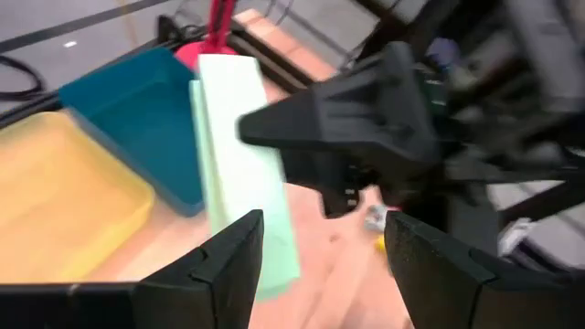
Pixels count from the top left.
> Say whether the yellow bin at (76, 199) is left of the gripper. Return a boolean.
true
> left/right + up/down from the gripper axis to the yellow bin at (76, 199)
Move 12.1in to the left and 4.8in down.
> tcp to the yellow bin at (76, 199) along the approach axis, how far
About 10.3in along the axis.
